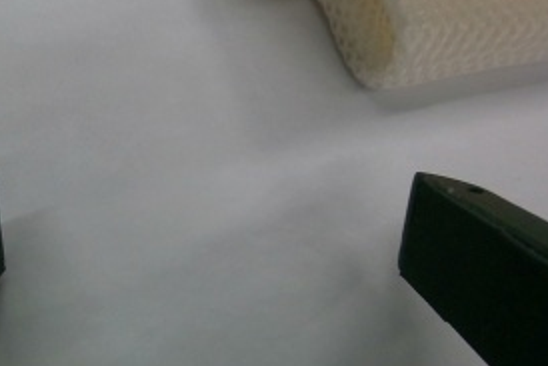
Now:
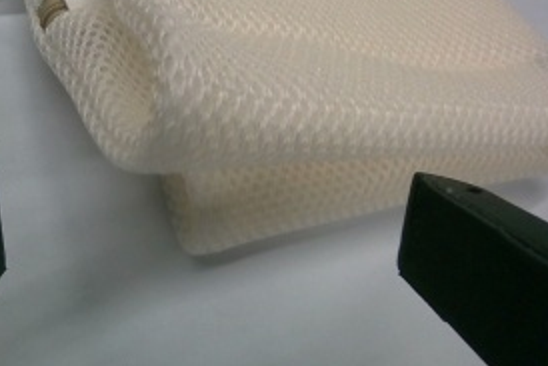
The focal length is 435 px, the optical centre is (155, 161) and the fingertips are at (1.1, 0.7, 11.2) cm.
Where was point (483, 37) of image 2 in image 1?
out of view
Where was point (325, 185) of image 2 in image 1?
[546, 2]
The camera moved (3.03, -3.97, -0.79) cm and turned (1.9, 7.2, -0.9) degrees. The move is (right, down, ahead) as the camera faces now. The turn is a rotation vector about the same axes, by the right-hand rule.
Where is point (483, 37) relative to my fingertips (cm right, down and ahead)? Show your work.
Match in image 1: out of view, so can't triangulate
Estimated depth ≈ 17.5 cm
Right of the camera ≈ 13.3 cm
Down from the camera ≈ -5.1 cm
From the fingertips = (right, down, depth) - fingertips = (13.3, -5.1, 17.5) - (1.1, 0.7, 11.2) = (12.2, -5.8, 6.3) cm
Between the fingers? no
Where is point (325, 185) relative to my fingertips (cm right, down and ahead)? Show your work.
Match in image 1: (546, 2)
Lens distortion: small
Without the rotation = (546, 2) rotated by (-1.9, -7.2, 0.9) degrees = (455, 37)
Shift in y = 37 - 185 = -148 px
Pixels from centre = 37 - 161 = -124 px
Depth = (focal length · move down - pixels from centre · move ahead) / shift = (435 · (-3.97) - (-124) · (-0.79)) / (-148) = (-1726.95 - 97.96) / (-148) = -1824.91 / (-148) = 12.3 cm
Right of the camera = (x - centre x) · depth / focal length = (325 - 155) · 12.3 / 435 = 4.8 cm
Down from the camera = (y - centre y) · depth / focal length = (185 - 161) · 12.3 / 435 = 0.7 cm
From the fingertips = (right, down, depth) - fingertips = (4.8, 0.7, 12.3) - (1.1, 0.7, 11.2) = (3.7, 0.0, 1.1) cm
Between the fingers? maybe
